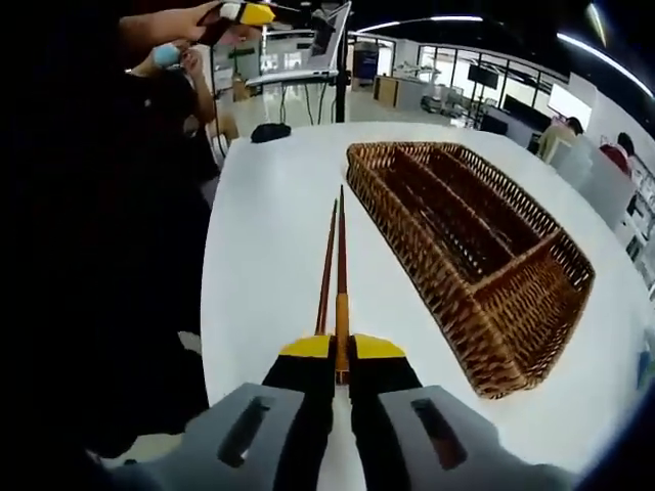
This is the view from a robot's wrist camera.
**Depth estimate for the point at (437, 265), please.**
approx. 0.158 meters

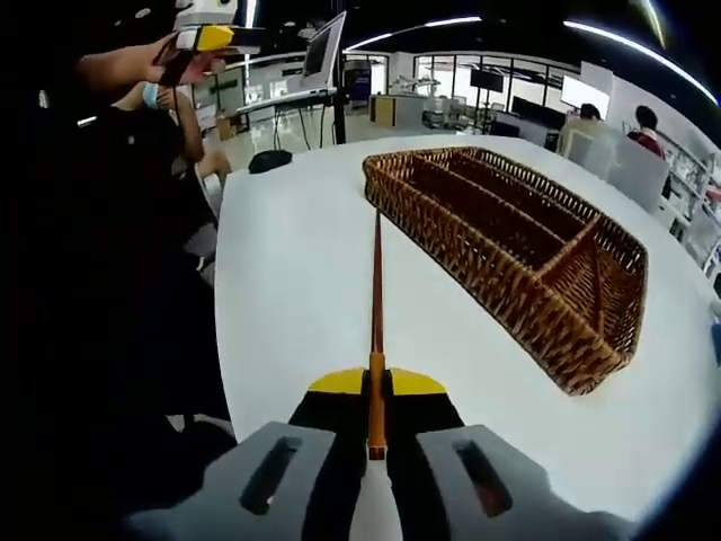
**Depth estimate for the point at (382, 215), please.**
approx. 0.281 meters

